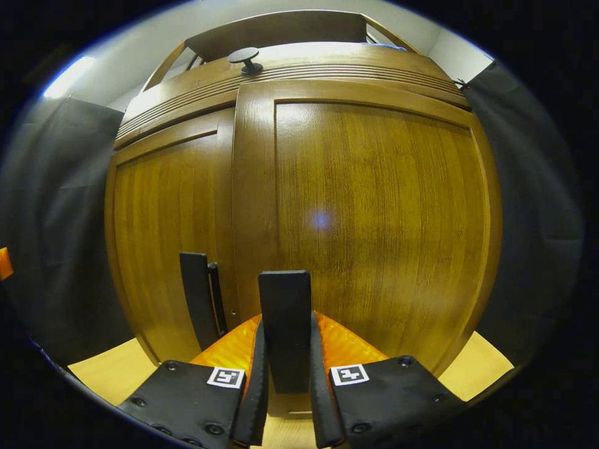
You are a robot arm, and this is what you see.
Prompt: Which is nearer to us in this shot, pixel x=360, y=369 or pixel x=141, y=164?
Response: pixel x=360, y=369

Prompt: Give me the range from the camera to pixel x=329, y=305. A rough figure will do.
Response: 7in

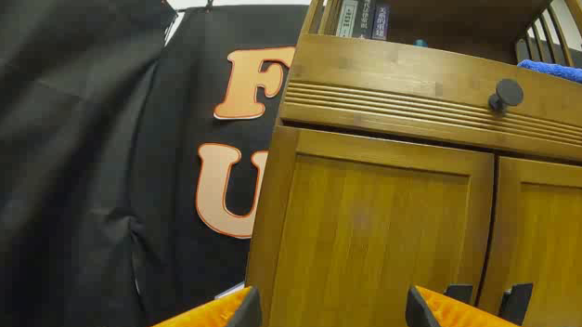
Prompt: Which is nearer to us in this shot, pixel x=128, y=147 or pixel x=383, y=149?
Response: pixel x=383, y=149

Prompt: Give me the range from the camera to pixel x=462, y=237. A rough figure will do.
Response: 12in

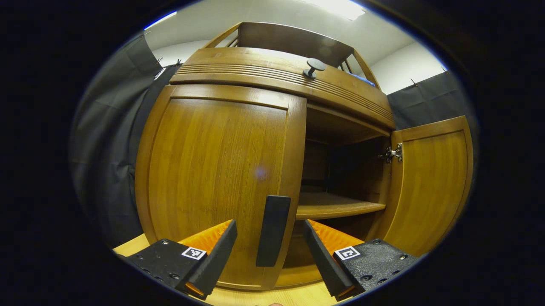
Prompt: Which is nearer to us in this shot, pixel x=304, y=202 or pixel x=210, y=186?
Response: pixel x=210, y=186

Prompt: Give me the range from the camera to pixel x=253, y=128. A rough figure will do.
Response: 8in

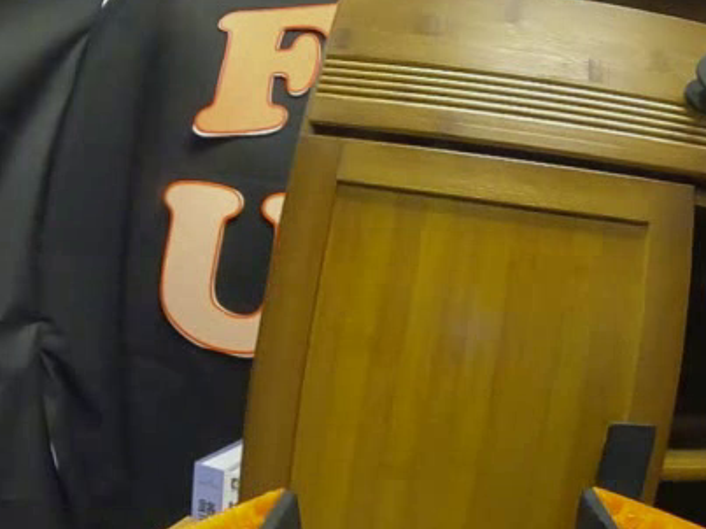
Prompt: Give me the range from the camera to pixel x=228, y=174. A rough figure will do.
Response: 38in

